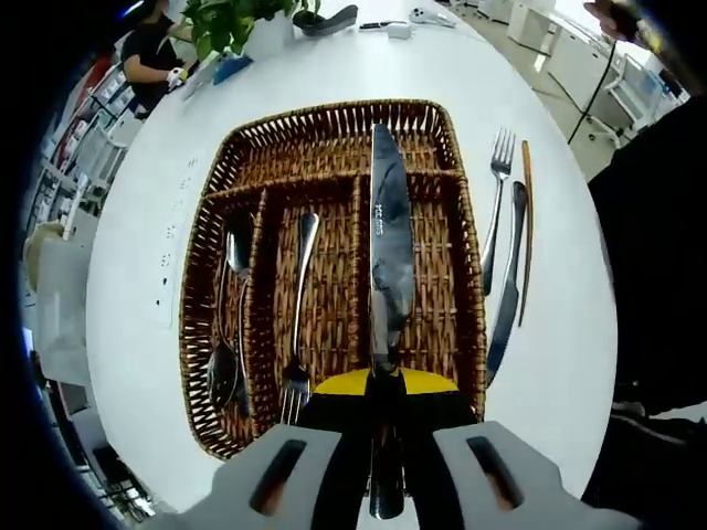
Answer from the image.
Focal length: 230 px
[request] How far from the camera would you say the spot at pixel (343, 76) is? Answer in a sentence.
[reply] In this image, the depth of the spot at pixel (343, 76) is roughly 0.276 m.
[request] what is distance of the spot at pixel (193, 183) to the camera
Answer in a sentence.
[reply] From the viewpoint of this photo, the spot at pixel (193, 183) is 0.250 m away.
[request] Estimate how far from the lens the spot at pixel (471, 87) is. Answer in a sentence.
[reply] The distance from the camera to the spot at pixel (471, 87) comes out to 0.257 m.
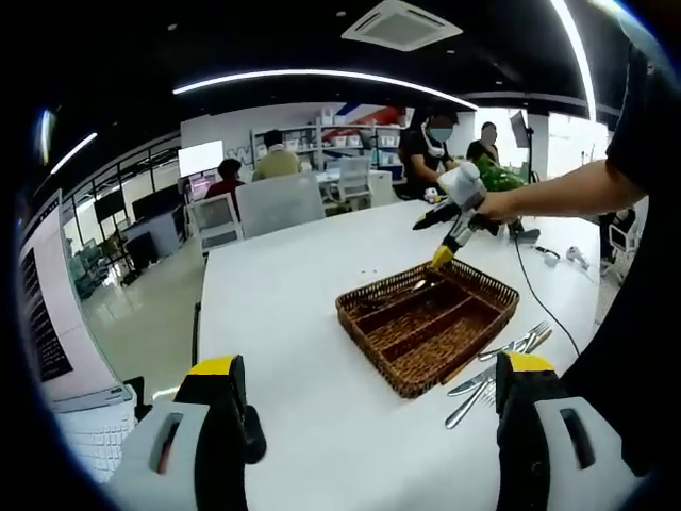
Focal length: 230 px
[request] How far from the camera would you say the spot at pixel (522, 286) is? Answer in a sentence.
[reply] In this image, the depth of the spot at pixel (522, 286) is roughly 0.516 m.
[request] what is distance of the spot at pixel (350, 427) to the camera
Answer in a sentence.
[reply] From the viewpoint of this photo, the spot at pixel (350, 427) is 0.257 m away.
[request] Estimate how far from the lens the spot at pixel (215, 343) is. Answer in a sentence.
[reply] The distance from the camera to the spot at pixel (215, 343) comes out to 0.397 m.
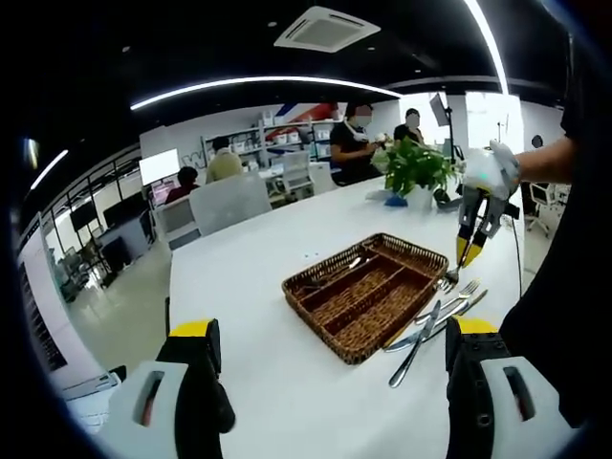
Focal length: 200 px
[request] How far from the camera would you say the spot at pixel (242, 245) is? Answer in a sentence.
[reply] In this image, the depth of the spot at pixel (242, 245) is roughly 0.779 m.
[request] what is distance of the spot at pixel (355, 251) to the camera
Answer in a sentence.
[reply] From the viewpoint of this photo, the spot at pixel (355, 251) is 0.574 m away.
[request] Estimate how far from the lens the spot at pixel (381, 331) is. Answer in a sentence.
[reply] The distance from the camera to the spot at pixel (381, 331) comes out to 0.306 m.
